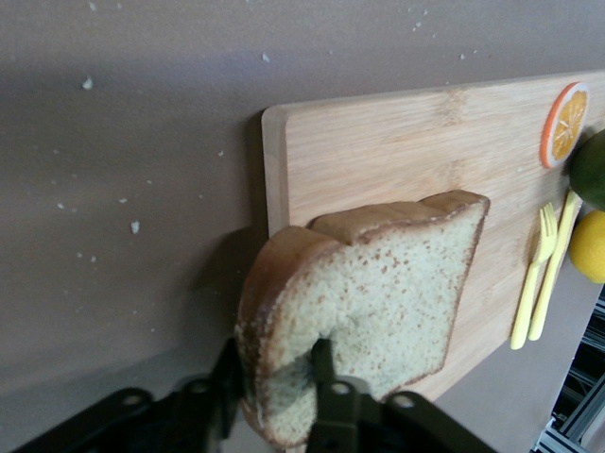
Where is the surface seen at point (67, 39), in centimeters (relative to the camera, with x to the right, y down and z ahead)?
(-6.3, -5.1, 9.7)

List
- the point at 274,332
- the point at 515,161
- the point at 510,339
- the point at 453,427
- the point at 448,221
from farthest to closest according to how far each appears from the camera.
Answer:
the point at 510,339 > the point at 515,161 > the point at 448,221 > the point at 274,332 > the point at 453,427

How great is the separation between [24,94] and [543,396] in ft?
2.426

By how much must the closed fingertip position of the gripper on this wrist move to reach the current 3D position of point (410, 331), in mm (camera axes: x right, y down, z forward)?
(66, -6, 25)

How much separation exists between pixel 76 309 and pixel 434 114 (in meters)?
0.168

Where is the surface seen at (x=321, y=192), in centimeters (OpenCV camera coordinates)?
(0.7, -1.5, 14.8)

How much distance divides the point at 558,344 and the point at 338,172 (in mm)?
553

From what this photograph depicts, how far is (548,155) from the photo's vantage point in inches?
9.92

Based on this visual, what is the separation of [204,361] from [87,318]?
5.5cm

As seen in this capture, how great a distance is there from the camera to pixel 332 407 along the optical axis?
0.352ft

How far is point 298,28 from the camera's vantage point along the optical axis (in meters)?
0.134

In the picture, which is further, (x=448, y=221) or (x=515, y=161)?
(x=515, y=161)

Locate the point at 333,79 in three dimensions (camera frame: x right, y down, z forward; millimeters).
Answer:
(12, -61, 150)

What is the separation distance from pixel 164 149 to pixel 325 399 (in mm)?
95

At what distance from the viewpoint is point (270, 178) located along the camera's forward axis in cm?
14.1

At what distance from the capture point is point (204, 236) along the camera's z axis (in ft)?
0.459

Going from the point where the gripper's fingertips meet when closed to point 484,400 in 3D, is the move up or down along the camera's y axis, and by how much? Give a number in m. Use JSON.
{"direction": "down", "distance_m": 0.135}

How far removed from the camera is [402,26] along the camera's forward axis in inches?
6.37

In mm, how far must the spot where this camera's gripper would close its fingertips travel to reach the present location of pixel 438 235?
93

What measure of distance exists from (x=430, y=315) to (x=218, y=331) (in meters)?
0.111

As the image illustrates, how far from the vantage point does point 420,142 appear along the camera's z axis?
0.568 feet

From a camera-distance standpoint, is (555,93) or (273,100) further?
(555,93)

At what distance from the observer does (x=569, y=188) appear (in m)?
0.307

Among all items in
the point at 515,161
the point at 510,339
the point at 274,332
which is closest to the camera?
the point at 274,332

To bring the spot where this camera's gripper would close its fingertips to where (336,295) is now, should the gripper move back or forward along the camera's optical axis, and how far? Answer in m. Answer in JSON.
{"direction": "back", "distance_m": 0.024}

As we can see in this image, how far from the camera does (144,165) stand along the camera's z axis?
119 mm
